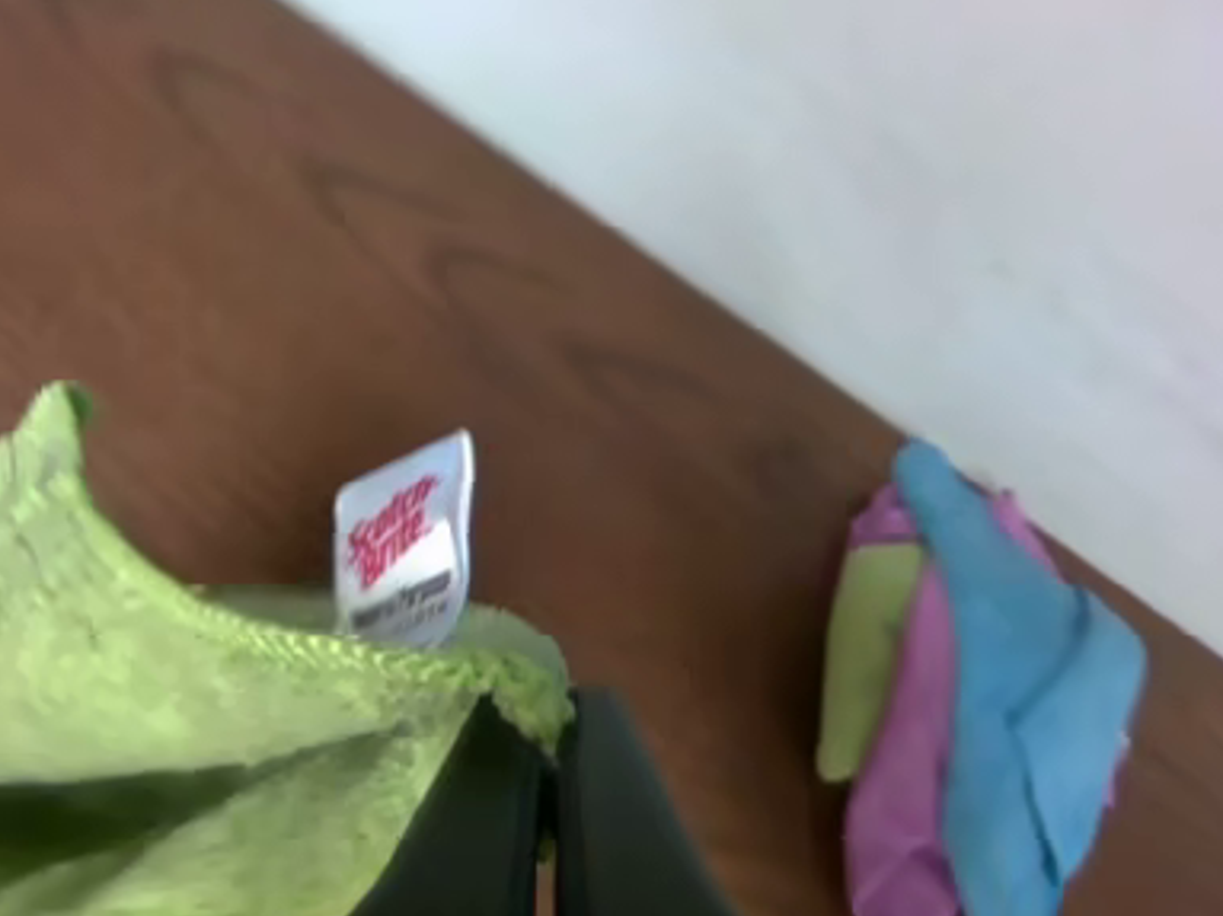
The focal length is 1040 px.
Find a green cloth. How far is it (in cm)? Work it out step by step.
Position in the image: (882, 566)
Endpoints: (825, 780), (888, 546)
Apparent span = √((888 − 825)² + (780 − 546)²) = 242 px
True span ≈ 14.0 cm
Distance from the camera = focal length × true span / apparent span = 1040 × 14.0 / 242 = 60.2 cm
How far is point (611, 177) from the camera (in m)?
0.706
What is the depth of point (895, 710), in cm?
57.4
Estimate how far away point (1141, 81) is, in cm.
52.1
